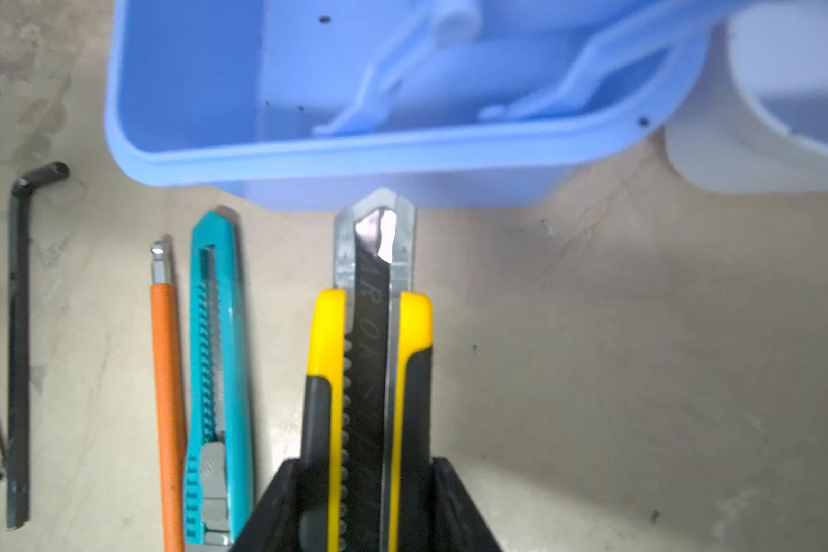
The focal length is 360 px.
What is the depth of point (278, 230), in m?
0.18
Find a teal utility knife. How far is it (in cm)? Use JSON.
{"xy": [217, 463], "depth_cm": 15.8}
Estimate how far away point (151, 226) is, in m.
0.20
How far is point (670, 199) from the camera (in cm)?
12.9
